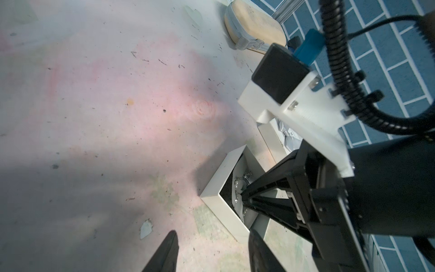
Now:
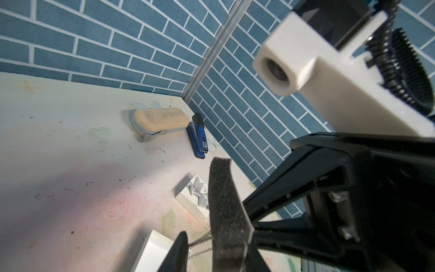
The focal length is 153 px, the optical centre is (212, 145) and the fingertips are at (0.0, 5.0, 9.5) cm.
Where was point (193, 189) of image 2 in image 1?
[282, 125]
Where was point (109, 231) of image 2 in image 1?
[197, 128]
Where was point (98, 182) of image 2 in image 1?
[189, 69]
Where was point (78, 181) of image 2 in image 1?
[171, 58]
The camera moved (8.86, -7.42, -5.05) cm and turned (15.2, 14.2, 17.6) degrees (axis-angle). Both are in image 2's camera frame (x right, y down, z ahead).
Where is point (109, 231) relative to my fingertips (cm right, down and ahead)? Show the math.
Match in image 1: (197, 128)
Lens distortion: small
With the camera's turn undone = (197, 128) rotated by (-15.2, -14.2, -17.6) degrees = (159, 181)
Parallax in x = 159 − 109 = 50 px
Pixels from centre = 159 − 212 = -53 px
Depth = (focal length × move right − pixels from centre × move ahead) ÷ parallax = (153 × 8.86 − (-53) × (-5.05)) ÷ 50 = (1355.58 − 267.65) ÷ 50 = 1087.93 ÷ 50 = 21.8 cm
Right of the camera ≈ -14.8 cm
Down from the camera ≈ 11.5 cm
From the fingertips = (right, down, depth) − fingertips = (-14.8, 11.5, 21.8) − (0.0, 5.0, 9.5) = (-14.8, 6.5, 12.3) cm
Between the fingers? no
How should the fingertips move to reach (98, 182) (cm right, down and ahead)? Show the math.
Match in image 1: (189, 69)
Lens distortion: small, but non-square pixels can throw off triangulation
Depth ≈ 24.9 cm
Right of the camera ≈ -18.7 cm
Down from the camera ≈ 5.5 cm
From the fingertips = (right, down, depth) − fingertips = (-18.7, 5.5, 24.9) − (0.0, 5.0, 9.5) = (-18.7, 0.5, 15.4) cm
Between the fingers? no
